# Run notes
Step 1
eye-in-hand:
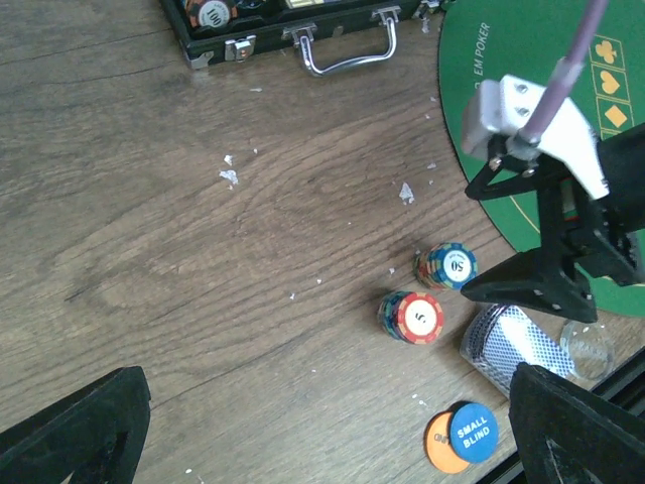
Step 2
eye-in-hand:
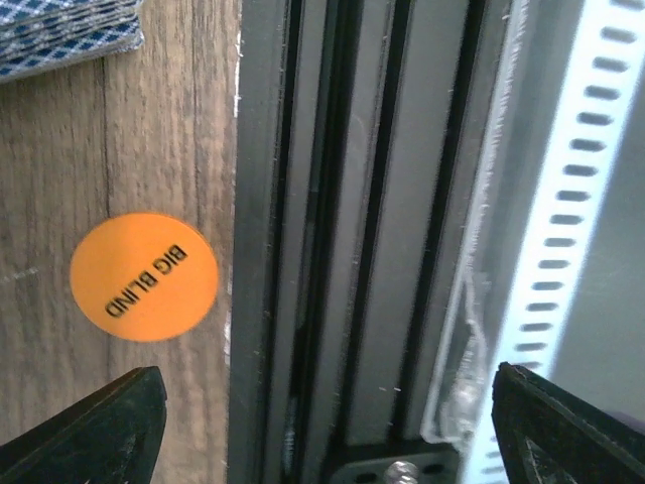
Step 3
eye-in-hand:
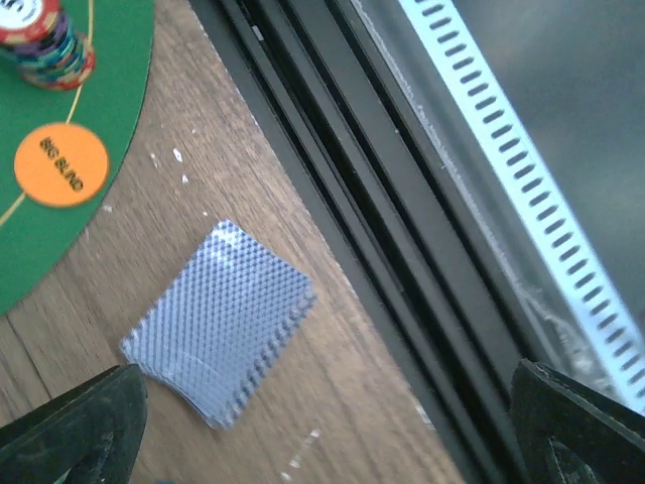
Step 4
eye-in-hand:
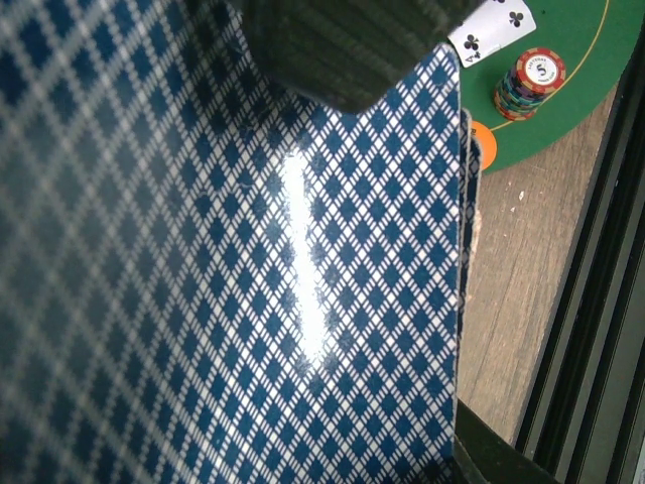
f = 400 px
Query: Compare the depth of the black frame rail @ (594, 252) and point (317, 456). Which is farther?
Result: black frame rail @ (594, 252)
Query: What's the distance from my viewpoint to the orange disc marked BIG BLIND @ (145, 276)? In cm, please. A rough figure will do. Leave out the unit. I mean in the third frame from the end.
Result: 14
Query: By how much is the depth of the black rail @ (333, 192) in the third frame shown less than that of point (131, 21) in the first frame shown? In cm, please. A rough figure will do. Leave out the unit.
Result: 8
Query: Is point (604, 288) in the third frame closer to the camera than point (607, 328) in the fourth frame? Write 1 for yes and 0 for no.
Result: 1
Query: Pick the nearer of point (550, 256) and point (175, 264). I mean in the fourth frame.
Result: point (175, 264)
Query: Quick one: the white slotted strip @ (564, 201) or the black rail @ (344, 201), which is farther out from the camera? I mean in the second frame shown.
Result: white slotted strip
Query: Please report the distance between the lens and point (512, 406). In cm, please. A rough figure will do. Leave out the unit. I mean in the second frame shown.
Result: 9
